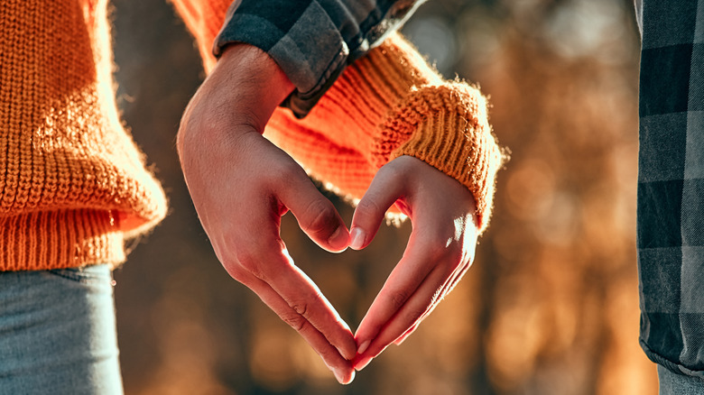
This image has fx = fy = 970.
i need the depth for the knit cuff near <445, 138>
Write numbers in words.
Fifty-nine centimetres.
